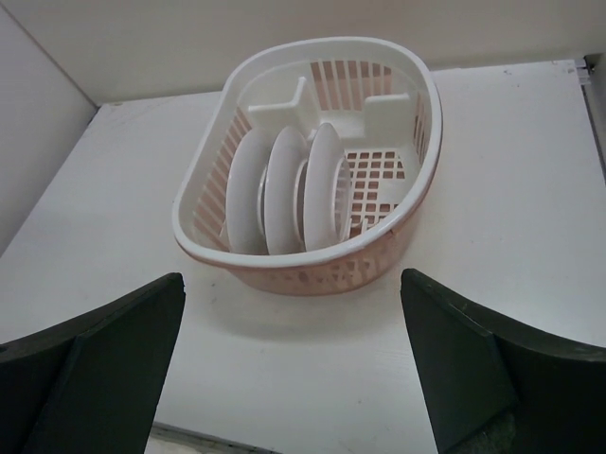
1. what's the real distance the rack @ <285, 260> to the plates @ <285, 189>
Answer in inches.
3.7 in.
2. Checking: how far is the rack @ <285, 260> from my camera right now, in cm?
39.8 cm.
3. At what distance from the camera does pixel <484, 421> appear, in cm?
8.0 cm.
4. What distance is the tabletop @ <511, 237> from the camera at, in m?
0.517 m.
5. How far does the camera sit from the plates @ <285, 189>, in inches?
17.6 in.
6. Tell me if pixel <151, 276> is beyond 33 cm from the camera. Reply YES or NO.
YES.
